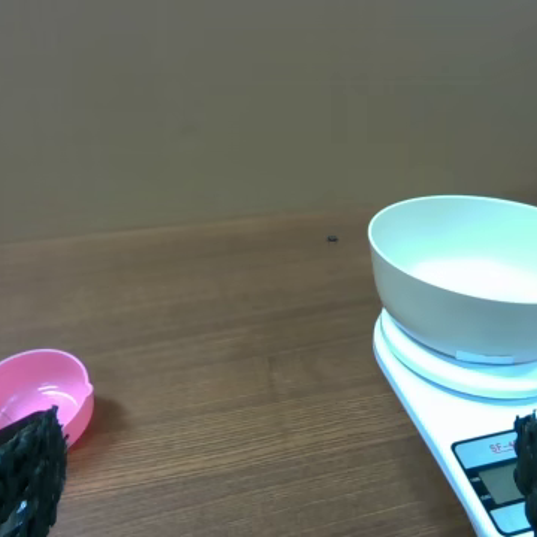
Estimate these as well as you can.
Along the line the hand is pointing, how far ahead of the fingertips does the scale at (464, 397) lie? 0.173 m.
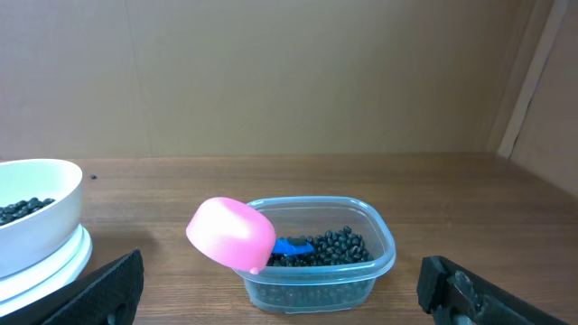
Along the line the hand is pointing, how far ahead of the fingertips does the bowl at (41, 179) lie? 0.251 m.
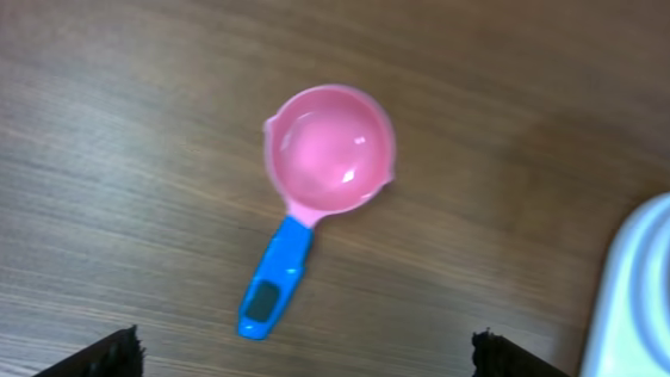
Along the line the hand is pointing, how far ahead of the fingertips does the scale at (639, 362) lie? 0.133 m.
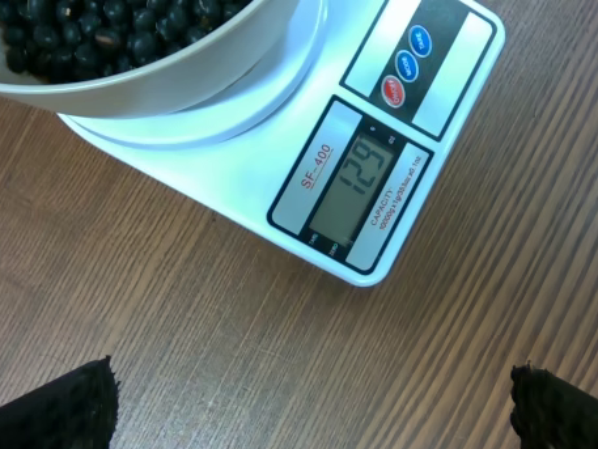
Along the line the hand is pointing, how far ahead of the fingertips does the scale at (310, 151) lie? 0.125 m.
